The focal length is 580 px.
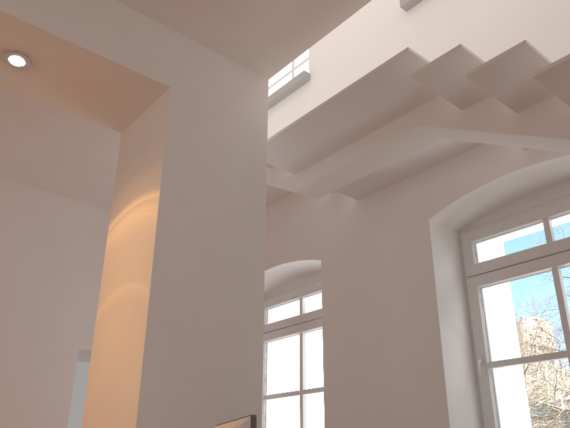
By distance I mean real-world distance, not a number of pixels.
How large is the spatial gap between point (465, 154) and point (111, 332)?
2.56 meters

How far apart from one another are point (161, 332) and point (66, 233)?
9.93ft

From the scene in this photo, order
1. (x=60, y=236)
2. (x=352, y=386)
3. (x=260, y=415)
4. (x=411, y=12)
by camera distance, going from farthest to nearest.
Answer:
1. (x=60, y=236)
2. (x=411, y=12)
3. (x=352, y=386)
4. (x=260, y=415)

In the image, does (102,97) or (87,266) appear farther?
(87,266)

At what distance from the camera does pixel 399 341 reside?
3.95 m

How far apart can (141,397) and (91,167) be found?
287cm

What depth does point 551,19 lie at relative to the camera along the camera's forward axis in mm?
3719

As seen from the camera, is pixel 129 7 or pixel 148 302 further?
pixel 129 7

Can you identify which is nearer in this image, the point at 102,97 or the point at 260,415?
the point at 260,415

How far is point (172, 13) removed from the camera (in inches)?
131

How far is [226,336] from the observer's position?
118 inches

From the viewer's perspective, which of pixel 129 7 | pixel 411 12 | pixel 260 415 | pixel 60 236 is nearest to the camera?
pixel 260 415

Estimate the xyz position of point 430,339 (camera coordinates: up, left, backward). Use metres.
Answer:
(-0.83, -0.96, -3.75)

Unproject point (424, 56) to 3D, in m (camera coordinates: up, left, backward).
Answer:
(1.23, -1.09, -4.52)

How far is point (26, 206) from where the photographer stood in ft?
17.2

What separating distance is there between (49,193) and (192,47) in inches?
104

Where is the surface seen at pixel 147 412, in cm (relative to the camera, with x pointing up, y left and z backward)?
(-90, 62, -259)

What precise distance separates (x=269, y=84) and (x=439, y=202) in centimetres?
385

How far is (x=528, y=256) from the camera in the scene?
374 centimetres

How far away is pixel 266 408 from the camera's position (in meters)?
5.42

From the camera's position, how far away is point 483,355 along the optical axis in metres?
3.79

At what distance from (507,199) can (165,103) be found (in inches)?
93.1

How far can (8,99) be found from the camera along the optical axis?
161 inches
